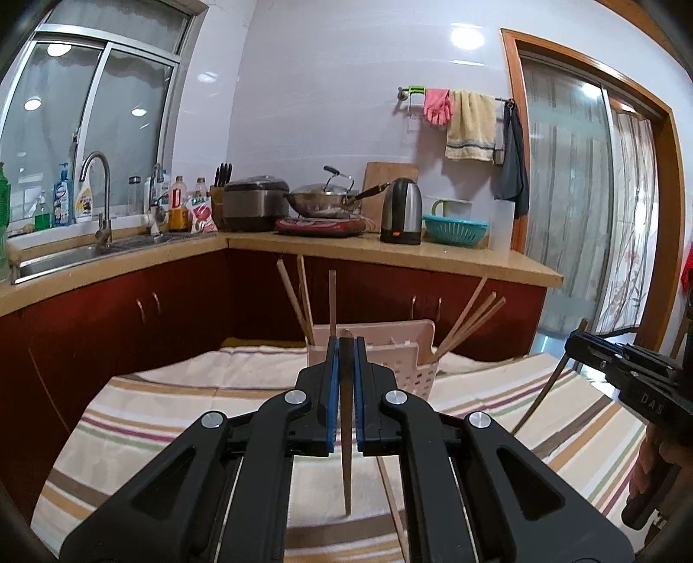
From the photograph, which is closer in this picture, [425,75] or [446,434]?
[446,434]

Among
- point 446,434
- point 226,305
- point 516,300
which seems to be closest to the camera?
point 446,434

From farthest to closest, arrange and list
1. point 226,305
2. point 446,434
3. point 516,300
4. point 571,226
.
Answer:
point 571,226 > point 226,305 > point 516,300 > point 446,434

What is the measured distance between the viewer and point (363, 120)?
1.206 m

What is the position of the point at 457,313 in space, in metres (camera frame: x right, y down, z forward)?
(0.322, 0.097, 0.731)

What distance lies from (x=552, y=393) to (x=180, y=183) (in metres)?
1.530

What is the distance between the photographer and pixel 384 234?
3.017ft

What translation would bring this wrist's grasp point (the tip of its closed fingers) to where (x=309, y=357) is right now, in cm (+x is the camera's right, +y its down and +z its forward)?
(-4.4, 5.8, 17.7)

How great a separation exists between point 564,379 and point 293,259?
84.8 centimetres

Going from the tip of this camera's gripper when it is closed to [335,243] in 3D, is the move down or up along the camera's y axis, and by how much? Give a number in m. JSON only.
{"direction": "up", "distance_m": 0.151}

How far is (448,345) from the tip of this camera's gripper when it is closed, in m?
0.244

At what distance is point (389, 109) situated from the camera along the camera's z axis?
1.151 meters

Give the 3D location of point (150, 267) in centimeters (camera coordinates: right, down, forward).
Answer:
(-55.4, -3.5, 60.8)

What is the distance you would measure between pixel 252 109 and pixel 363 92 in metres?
0.723

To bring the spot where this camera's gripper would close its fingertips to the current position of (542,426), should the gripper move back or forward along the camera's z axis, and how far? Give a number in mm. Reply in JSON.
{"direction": "forward", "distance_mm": 179}

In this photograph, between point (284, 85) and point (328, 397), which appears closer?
point (328, 397)

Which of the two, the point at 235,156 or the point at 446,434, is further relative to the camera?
the point at 235,156

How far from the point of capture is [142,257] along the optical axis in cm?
57.1

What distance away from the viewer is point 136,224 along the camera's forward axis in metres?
0.959

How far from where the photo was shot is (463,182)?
1.133 metres

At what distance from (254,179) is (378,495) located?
1140 millimetres

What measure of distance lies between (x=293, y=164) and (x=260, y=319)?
895mm

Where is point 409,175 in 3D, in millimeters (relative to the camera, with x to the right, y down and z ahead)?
(296, -495, 1179)

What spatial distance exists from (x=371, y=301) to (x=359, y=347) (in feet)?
2.269

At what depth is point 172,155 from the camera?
110.0cm

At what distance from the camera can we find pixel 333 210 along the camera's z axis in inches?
39.71

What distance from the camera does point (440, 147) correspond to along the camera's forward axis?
44.36 inches
